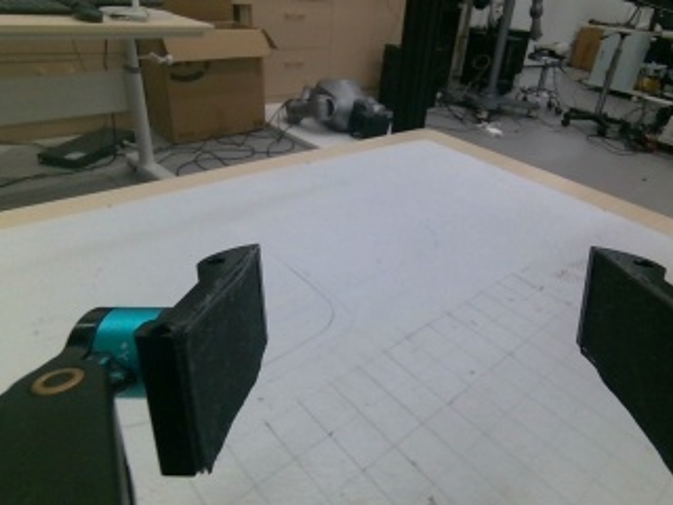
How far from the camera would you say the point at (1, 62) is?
77.2 in

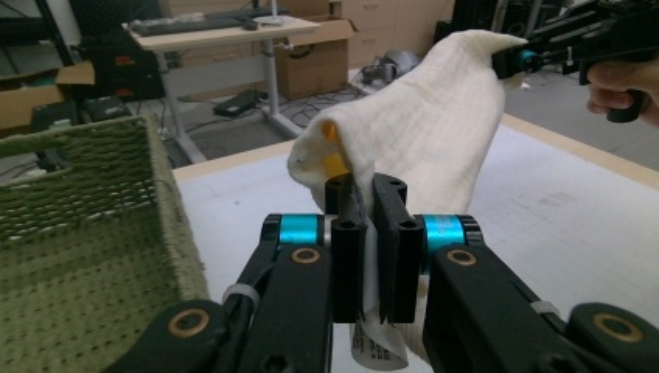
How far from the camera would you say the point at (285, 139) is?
78.6 in

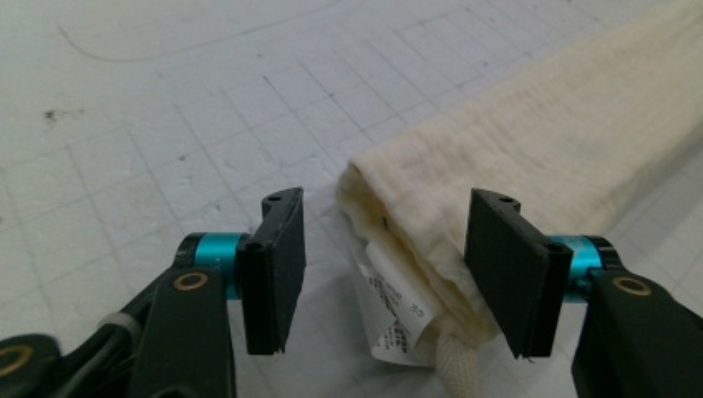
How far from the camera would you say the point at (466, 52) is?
7.6 in

